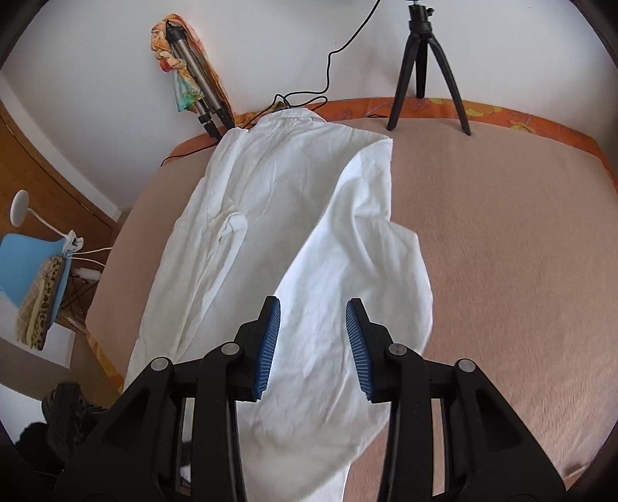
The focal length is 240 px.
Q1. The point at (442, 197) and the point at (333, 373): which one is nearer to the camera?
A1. point at (333, 373)

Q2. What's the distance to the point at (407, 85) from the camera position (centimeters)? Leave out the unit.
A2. 26

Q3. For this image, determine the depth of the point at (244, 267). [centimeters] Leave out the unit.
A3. 27

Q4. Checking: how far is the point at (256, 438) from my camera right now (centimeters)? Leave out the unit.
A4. 17

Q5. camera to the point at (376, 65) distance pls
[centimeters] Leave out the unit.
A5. 33

